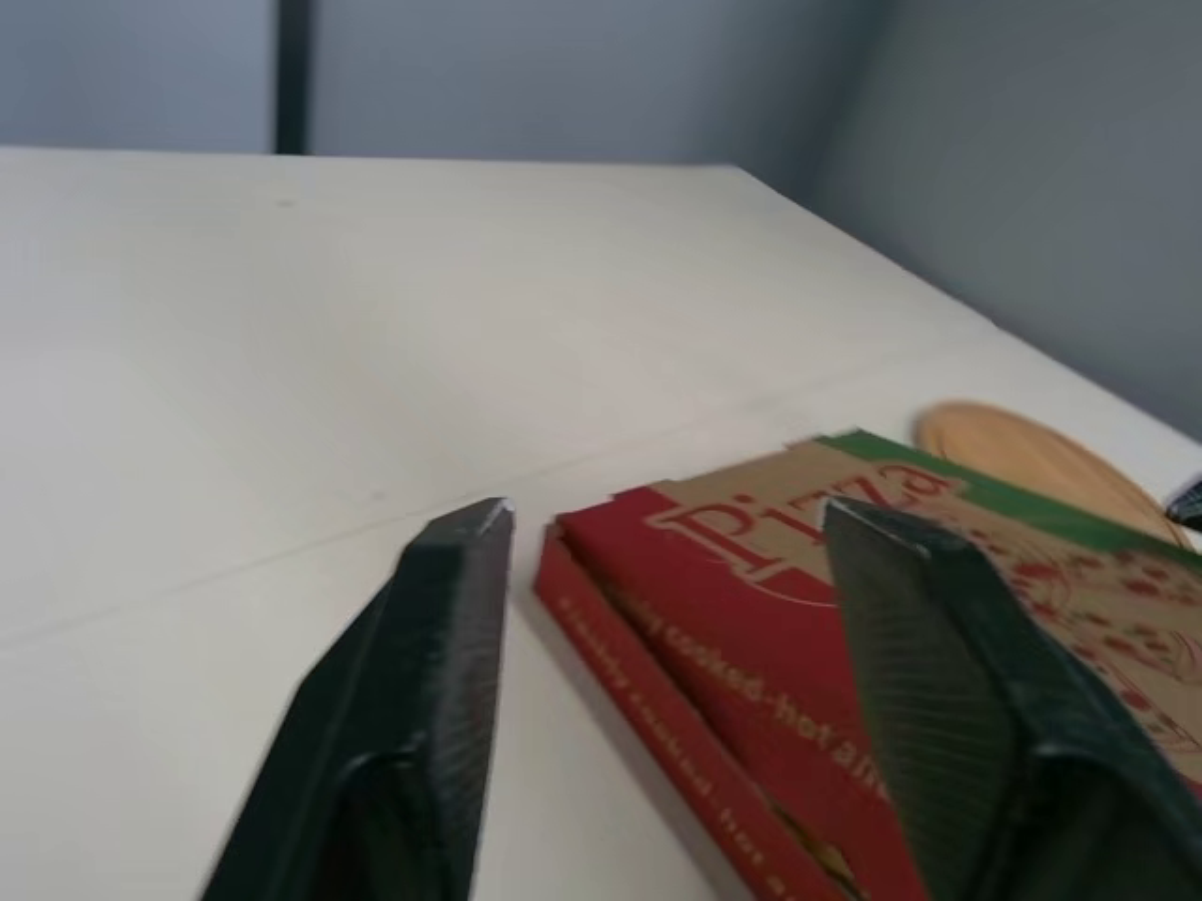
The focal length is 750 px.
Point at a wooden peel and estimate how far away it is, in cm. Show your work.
Position in the image: (996, 442)
Edge pixels: (921, 415), (1156, 501)
Span in the image = √((1156 - 921)² + (501 - 415)²) = 250 px
Actual span ≈ 18.0 cm
Depth = focal length × actual span / span in the image = 750 × 18.0 / 250 = 54.0 cm
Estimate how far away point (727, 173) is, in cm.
88.4
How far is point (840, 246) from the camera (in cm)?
80.2
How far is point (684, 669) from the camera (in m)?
0.24
